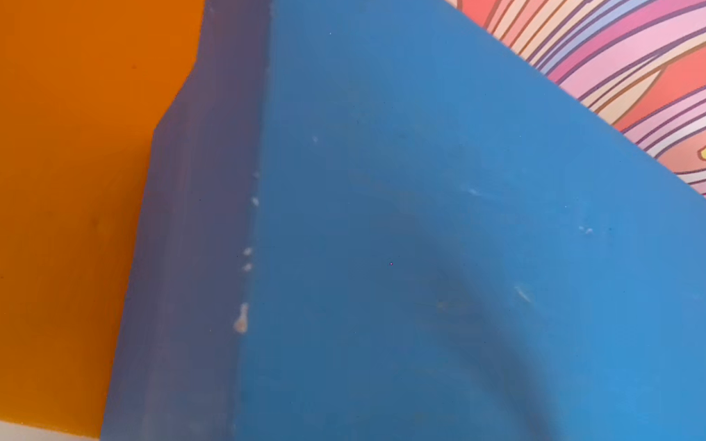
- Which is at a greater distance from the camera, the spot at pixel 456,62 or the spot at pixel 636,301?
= spot at pixel 636,301
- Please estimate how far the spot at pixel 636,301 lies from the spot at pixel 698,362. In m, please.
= 0.045
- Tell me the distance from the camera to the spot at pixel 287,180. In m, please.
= 0.083
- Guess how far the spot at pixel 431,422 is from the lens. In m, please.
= 0.087
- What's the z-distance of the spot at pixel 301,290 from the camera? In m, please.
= 0.079
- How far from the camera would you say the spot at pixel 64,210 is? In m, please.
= 0.168
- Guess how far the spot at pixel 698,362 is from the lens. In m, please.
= 0.164
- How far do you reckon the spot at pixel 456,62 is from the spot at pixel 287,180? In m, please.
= 0.062
